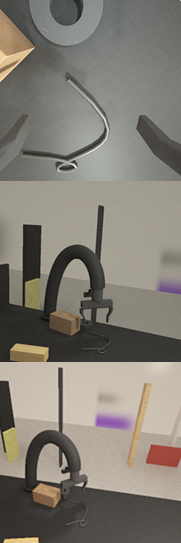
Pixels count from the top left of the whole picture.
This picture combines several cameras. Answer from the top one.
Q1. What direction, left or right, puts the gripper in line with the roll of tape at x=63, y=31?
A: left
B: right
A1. A: left

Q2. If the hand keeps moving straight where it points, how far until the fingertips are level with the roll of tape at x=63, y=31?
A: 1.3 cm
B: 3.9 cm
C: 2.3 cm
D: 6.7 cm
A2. B: 3.9 cm

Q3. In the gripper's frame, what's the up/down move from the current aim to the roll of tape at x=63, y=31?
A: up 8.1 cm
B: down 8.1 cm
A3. A: up 8.1 cm

